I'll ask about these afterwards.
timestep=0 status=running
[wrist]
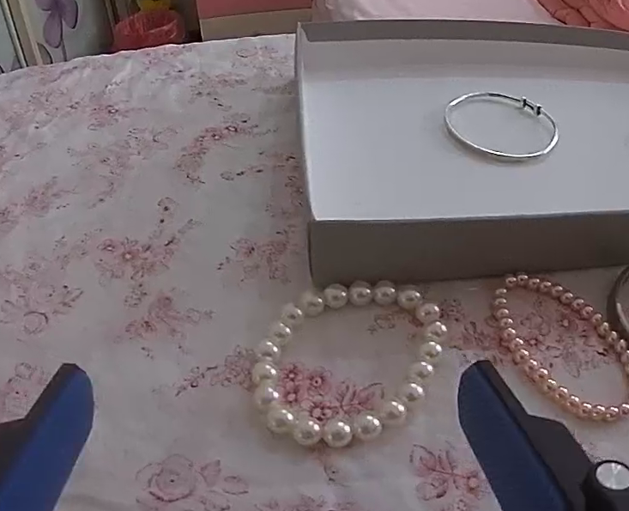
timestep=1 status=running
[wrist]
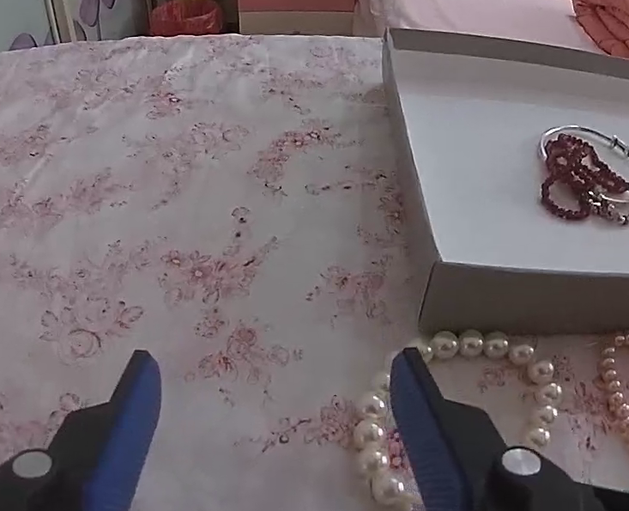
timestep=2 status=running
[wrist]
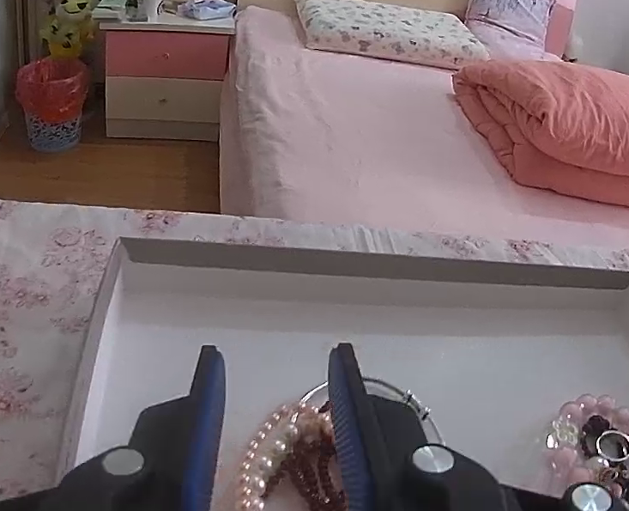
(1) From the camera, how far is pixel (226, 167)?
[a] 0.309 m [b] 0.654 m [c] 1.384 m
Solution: c
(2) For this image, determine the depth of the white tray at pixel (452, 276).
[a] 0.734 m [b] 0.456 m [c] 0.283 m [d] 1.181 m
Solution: c
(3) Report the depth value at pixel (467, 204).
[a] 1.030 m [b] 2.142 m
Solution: a
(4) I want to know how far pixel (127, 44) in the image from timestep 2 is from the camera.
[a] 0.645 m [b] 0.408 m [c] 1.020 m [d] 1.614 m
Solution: d
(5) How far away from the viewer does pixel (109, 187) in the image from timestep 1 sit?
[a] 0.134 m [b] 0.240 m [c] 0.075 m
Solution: b
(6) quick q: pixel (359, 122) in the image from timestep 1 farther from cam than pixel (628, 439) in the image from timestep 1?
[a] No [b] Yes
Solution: b
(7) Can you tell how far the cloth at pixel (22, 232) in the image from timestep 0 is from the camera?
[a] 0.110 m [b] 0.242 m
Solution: b
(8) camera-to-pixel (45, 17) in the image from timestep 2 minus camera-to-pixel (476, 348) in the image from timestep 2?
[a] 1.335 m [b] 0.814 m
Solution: a
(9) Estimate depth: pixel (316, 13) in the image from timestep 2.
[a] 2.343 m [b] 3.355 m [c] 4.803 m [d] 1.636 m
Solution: d
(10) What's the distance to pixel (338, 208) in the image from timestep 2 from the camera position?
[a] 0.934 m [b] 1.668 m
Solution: a
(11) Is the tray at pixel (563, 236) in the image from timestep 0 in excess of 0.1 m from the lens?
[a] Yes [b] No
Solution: a
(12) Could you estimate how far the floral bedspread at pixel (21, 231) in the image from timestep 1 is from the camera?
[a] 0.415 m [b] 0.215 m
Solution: b
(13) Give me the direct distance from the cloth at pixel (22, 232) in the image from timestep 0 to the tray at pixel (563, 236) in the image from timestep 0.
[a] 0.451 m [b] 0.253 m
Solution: b
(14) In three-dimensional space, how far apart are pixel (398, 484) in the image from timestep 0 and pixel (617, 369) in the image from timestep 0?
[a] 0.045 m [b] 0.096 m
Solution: b
